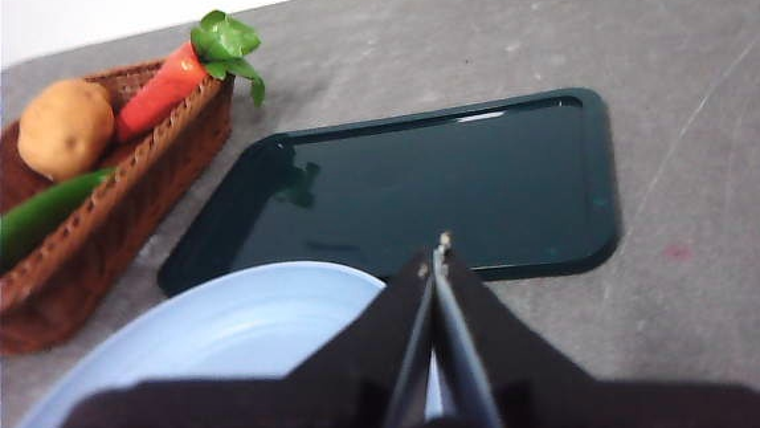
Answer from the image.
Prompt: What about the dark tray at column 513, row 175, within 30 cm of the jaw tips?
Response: Yes

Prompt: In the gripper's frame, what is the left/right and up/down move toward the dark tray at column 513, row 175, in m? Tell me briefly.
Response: The gripper should go 0.05 m right and 0.07 m down.

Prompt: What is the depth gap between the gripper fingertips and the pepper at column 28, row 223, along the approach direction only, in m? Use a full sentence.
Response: Along the gripper's pointing direction, the pepper at column 28, row 223 lies ahead of the fingertips by 0.23 m.

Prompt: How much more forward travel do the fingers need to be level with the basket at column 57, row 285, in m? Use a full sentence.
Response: The basket at column 57, row 285 lies ahead of the gripper tips, along the gripper axis, by 0.15 m.

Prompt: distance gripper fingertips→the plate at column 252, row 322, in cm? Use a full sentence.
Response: The plate at column 252, row 322 lies roughly 21 cm from the fingertips.

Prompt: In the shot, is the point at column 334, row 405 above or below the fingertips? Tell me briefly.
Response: The point at column 334, row 405 appears below the fingertips in the shot.

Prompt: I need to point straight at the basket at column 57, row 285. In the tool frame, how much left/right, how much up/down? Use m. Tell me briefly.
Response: You'd move 0.19 m left and 0.11 m down.

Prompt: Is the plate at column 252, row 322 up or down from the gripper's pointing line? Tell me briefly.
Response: Go down.

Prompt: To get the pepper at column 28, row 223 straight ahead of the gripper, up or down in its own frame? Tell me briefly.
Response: It's down in the gripper's frame.

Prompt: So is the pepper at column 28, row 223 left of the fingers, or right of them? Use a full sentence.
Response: Relative to the gripper, the pepper at column 28, row 223 is on the left.

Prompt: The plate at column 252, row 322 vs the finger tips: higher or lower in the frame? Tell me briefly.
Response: In the frame, the plate at column 252, row 322 appears lower than the finger tips.

